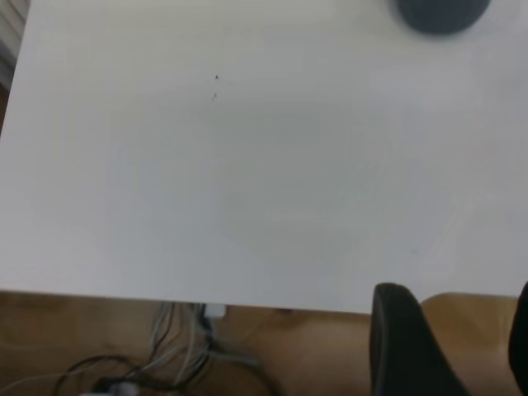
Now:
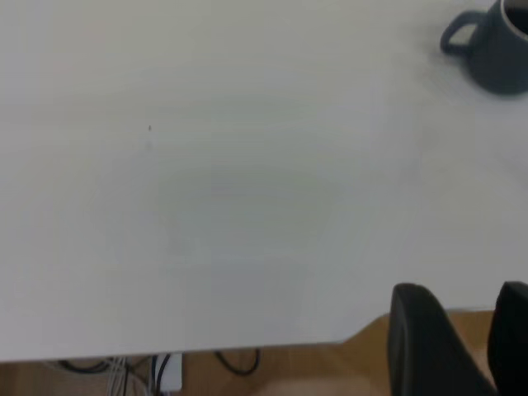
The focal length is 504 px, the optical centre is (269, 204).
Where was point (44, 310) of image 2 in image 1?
[107, 251]
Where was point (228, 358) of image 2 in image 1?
hidden
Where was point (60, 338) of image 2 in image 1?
[121, 279]
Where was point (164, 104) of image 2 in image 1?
[233, 51]
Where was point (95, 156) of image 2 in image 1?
[161, 102]
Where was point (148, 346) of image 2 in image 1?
[203, 297]
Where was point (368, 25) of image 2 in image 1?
out of view
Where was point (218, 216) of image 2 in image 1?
[279, 175]
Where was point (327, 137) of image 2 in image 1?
[401, 100]
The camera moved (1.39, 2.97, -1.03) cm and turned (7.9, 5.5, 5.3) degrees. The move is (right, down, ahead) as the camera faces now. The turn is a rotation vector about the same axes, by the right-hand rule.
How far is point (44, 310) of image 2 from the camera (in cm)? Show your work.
Match in image 1: (107, 251)
Lens distortion: small
Corrected for the turn = (107, 251) rotated by (-7.9, -5.5, -5.3) degrees = (56, 344)
Parallax in y = 344 - 310 = 34 px
Pixels from centre = 344 - 204 = 140 px
Depth = (focal length · move down - pixels from centre · move ahead) / parallax = (504 · 2.97 - 140 · (-1.03)) / 34 = (1496.88 - (-144.2)) / 34 = 1641.08 / 34 = 48.3 cm
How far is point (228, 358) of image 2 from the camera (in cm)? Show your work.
Match in image 1: hidden, so can't triangulate
Depth ≈ 139.7 cm
